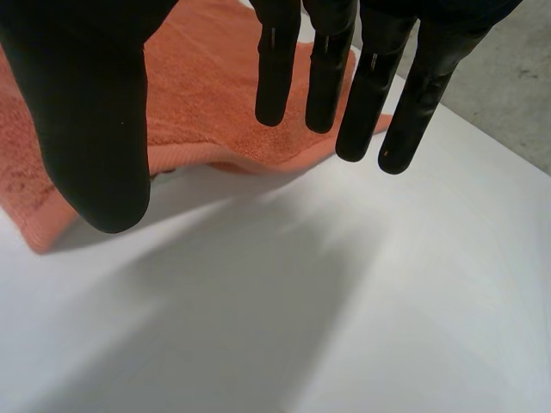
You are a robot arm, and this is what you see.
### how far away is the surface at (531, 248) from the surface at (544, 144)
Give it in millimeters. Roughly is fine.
About 366 millimetres

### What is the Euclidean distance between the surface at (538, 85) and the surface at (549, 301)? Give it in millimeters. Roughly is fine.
About 447 millimetres

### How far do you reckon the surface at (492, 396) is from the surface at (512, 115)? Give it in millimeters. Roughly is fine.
About 566 millimetres

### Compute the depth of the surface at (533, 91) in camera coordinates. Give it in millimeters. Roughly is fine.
About 555 millimetres

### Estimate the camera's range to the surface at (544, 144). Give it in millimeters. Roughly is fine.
About 572 millimetres

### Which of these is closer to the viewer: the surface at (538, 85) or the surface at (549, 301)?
The surface at (549, 301)

